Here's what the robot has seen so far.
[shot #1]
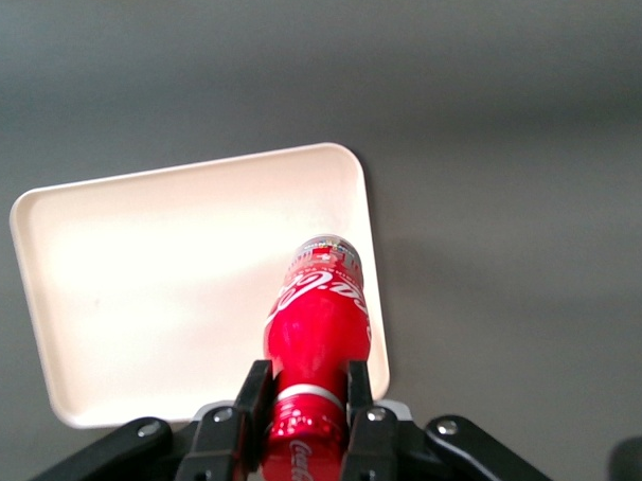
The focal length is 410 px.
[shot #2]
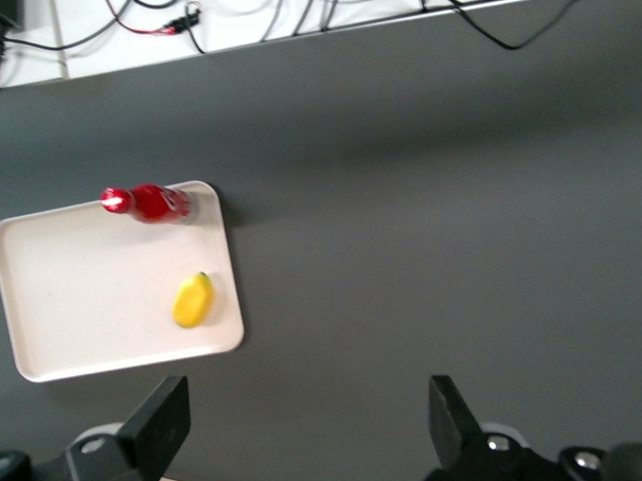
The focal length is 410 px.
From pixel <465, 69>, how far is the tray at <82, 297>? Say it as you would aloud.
six hundred ninety-six millimetres
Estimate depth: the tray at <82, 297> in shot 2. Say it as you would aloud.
six hundred fifty-six millimetres
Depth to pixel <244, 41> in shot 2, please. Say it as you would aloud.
six hundred thirty-three millimetres
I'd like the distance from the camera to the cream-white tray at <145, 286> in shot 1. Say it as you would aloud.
four hundred thirty-eight millimetres
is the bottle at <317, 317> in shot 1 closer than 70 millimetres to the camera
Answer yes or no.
no
